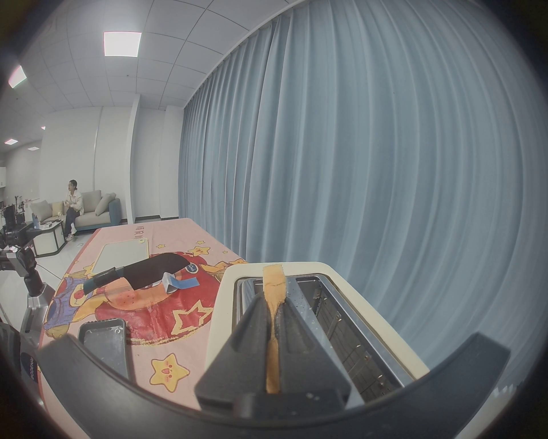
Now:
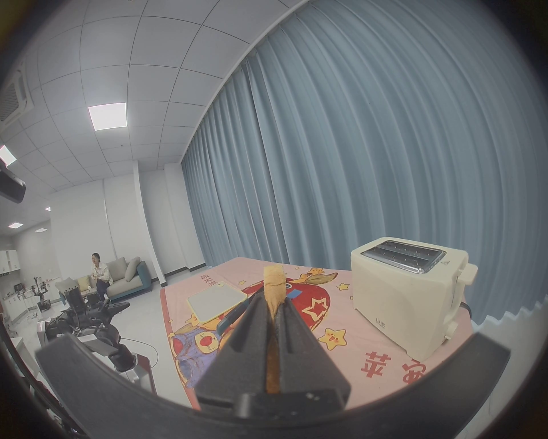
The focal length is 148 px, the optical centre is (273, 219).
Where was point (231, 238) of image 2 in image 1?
[204, 198]
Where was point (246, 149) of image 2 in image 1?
[242, 106]
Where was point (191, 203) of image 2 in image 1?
[181, 152]
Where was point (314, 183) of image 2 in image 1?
[296, 162]
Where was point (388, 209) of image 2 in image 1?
[369, 222]
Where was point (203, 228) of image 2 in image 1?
[184, 181]
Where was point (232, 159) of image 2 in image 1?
[227, 114]
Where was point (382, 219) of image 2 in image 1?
[358, 231]
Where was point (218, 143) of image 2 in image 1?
[221, 95]
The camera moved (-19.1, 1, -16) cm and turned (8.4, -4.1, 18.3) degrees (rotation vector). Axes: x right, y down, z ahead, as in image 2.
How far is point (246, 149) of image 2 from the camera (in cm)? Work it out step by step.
Same point in image 1: (242, 106)
Lens distortion: too large to triangulate
Depth by eye ≈ 145.2 cm
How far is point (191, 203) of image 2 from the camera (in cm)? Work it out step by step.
Same point in image 1: (181, 152)
Lens distortion: too large to triangulate
Depth by eye ≈ 331.7 cm
